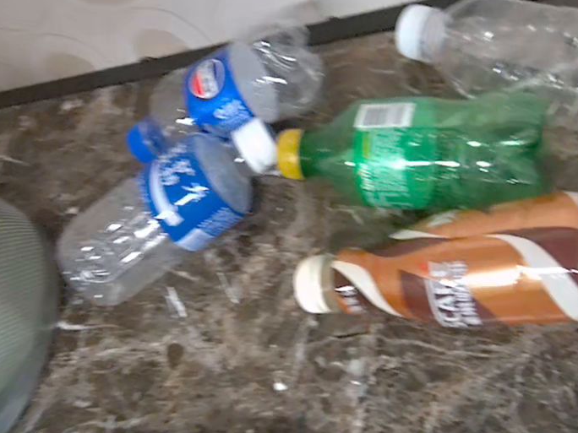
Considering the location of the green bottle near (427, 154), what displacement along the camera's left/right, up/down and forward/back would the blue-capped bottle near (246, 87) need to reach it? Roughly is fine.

Right: 4 in, down: 2 in, back: 3 in

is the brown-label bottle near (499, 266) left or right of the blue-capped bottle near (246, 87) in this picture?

Right

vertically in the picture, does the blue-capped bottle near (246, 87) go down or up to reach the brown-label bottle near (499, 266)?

Down

